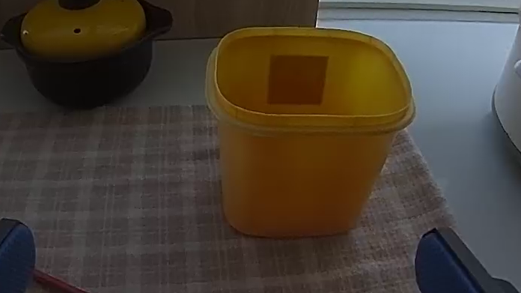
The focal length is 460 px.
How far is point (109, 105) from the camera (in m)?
0.51
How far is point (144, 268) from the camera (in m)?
0.35
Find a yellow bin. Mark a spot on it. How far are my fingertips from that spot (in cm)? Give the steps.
Where the fingertips would meet: at (224, 216), depth ≈ 12.9 cm
Yellow bin: at (348, 104), depth ≈ 40.0 cm
Ahead = object depth - fingertip depth = 40.0 - 12.9 = 27.1 cm
Right of the fingertips ≈ 11.2 cm
Down from the fingertips ≈ -2.3 cm
Straight-line distance = √(ahead² + right² + down²) = √(27.1² + 11.2² + (-2.3)²) = 29.4 cm
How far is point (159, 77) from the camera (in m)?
0.56
